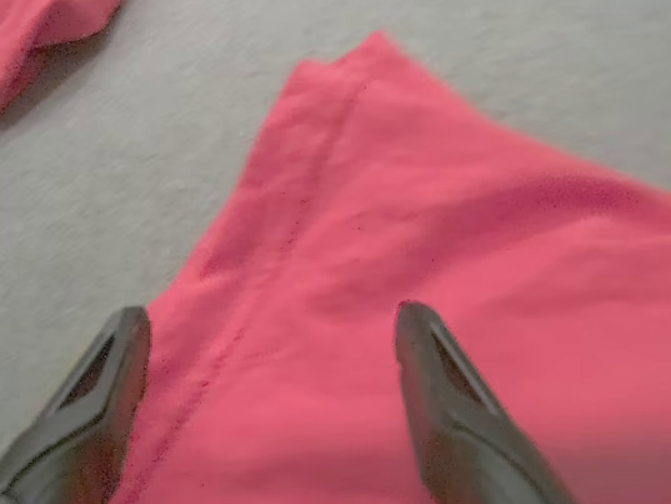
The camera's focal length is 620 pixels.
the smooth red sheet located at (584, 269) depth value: 12.3cm
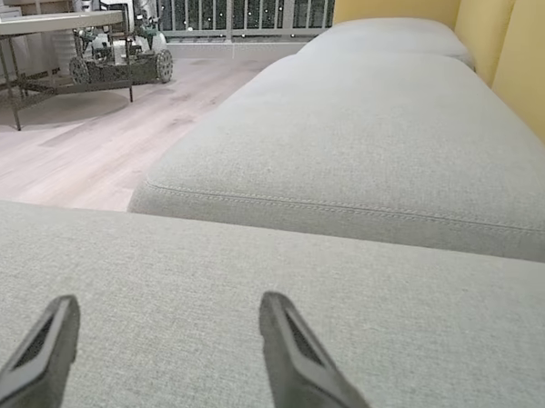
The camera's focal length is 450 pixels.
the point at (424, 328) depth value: 26.5cm
